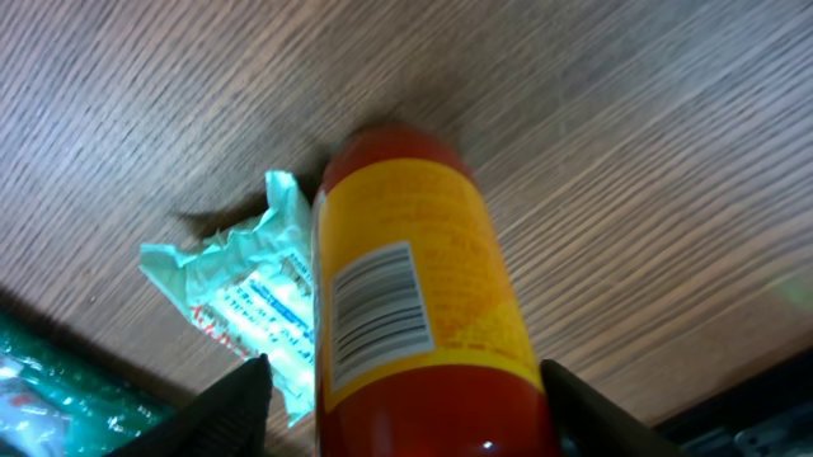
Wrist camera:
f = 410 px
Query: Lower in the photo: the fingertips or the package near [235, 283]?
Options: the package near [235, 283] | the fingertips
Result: the fingertips
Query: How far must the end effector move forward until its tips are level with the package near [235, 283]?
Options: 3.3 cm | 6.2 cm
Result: 6.2 cm
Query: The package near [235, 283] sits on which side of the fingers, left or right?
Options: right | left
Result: left
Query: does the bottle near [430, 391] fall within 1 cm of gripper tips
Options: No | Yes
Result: No
